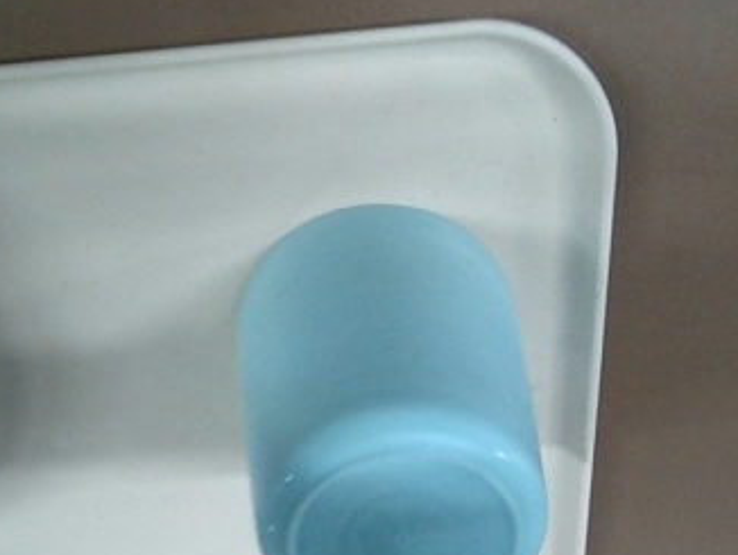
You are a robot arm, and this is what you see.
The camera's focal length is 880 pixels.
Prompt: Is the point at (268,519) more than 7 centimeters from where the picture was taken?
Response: Yes.

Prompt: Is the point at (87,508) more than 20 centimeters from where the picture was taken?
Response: Yes.

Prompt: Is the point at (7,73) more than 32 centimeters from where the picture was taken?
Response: No.

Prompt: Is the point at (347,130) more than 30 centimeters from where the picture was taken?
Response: No.

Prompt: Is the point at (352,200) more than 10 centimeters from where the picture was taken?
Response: Yes.

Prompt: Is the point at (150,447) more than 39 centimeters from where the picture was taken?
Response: No.

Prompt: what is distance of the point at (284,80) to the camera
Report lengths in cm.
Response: 21.3

